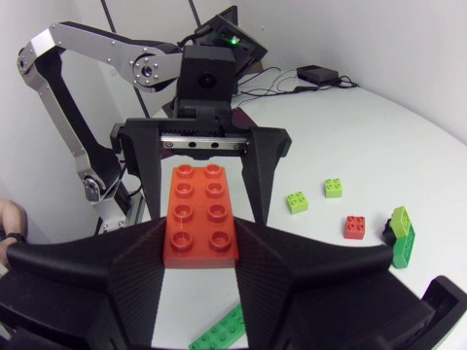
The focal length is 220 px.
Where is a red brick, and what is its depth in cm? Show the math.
Pixel: (199, 214)
Edge pixels: (166, 216), (233, 216)
Size in pixels = 233 − 166 = 67 px
Real size ≈ 3.1 cm
Depth = focal length × real size / size in pixels = 220 × 3.1 / 67 = 10.2 cm
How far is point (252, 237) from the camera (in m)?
0.07
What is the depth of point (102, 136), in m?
2.21
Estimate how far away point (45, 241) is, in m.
1.04
